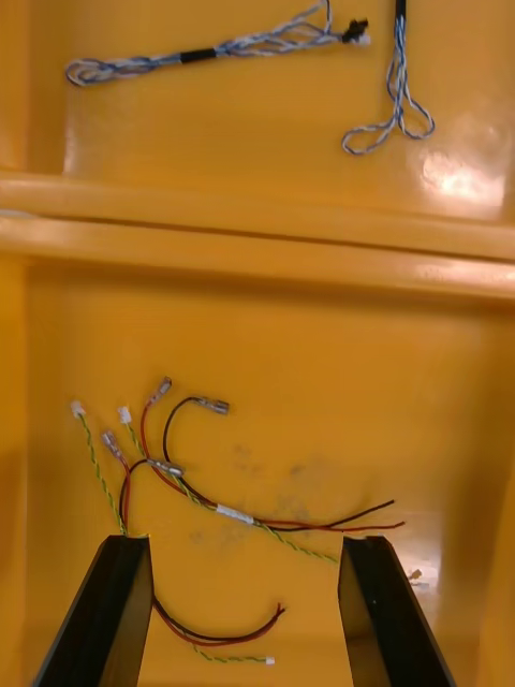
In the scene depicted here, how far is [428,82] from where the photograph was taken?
228 mm

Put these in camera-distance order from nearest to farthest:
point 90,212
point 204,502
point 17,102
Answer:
point 90,212 → point 17,102 → point 204,502

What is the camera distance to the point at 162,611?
264 mm

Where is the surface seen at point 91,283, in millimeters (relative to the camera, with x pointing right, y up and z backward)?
(-87, 33, -235)

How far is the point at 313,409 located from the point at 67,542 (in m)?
0.171

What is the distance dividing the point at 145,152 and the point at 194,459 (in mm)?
176

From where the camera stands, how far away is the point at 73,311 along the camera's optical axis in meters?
0.237

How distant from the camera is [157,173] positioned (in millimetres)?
229

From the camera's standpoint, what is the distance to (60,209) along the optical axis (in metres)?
0.169

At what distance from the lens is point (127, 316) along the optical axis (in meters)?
0.238

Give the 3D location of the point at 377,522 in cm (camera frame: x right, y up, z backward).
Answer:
(8.1, -11.3, -26.5)

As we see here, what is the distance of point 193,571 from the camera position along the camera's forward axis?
26.3 centimetres

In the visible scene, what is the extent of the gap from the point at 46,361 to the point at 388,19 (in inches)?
10.36

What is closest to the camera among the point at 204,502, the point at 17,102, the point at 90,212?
the point at 90,212

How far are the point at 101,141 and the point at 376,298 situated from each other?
175mm

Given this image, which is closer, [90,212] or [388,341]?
[90,212]

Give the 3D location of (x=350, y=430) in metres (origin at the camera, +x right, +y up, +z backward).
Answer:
(0.061, -0.053, -0.255)

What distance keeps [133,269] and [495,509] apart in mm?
264

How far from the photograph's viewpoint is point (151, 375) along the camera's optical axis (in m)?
0.244

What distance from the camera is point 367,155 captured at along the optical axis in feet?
0.762

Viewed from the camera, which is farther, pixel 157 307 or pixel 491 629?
pixel 491 629

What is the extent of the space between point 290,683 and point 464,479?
17.8 centimetres

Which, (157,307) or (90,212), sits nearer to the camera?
(90,212)
